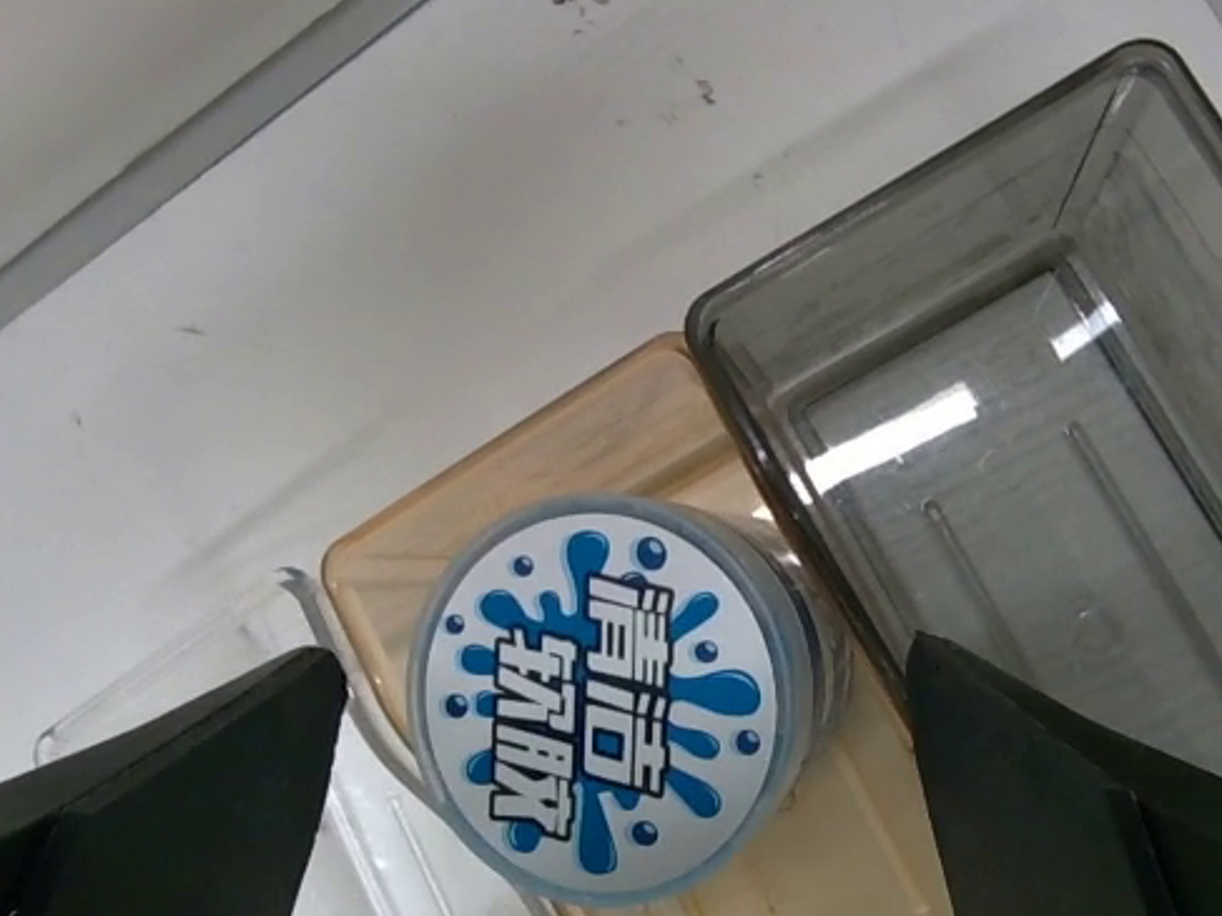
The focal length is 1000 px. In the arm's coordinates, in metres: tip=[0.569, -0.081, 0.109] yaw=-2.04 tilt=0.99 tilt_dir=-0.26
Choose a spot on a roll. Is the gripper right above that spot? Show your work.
Roll: pixel (603, 731)
Going straight down, the gripper lands at: (636, 662)
Offset right in the image ≈ -0.006 m
Offset up in the image ≈ -0.011 m
Image right, in the arm's axes = (cos(yaw), sin(yaw)) = (cos(-2.04), sin(-2.04)) = (-0.452, -0.892)
Image up, in the arm's axes = (-sin(yaw), cos(yaw)) = (0.892, -0.452)
Move = offset right × image right + offset up × image up = -0.006 × (-0.452, -0.892) + (-0.011) × (0.892, -0.452) = (-0.007, 0.010) m
New position = tip + move = (0.569, -0.081) + (-0.007, 0.010) = (0.562, -0.071) m
Length of the move = √((-0.007)² + 0.010²) = 0.012 m
Lined up (within 0.02 m)? 0.012 < 0.02, so yes
